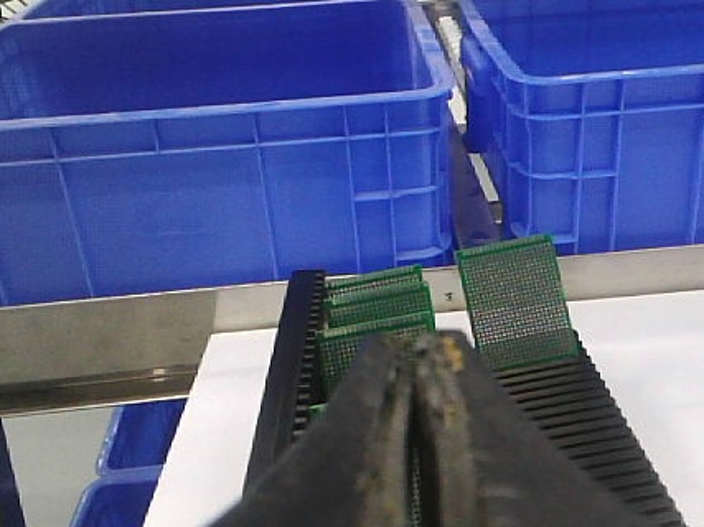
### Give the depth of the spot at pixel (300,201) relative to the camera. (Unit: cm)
about 60.8cm

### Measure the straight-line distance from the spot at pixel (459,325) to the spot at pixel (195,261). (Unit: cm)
about 20.8cm

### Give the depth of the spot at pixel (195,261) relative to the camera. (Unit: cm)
about 63.4cm

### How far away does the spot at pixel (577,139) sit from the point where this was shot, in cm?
about 58.4cm

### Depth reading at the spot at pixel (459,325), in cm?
about 60.3cm

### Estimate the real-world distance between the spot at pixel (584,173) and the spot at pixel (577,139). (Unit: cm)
about 2.9cm

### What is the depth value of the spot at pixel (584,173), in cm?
about 59.8cm

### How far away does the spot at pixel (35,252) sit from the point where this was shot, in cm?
about 62.7cm

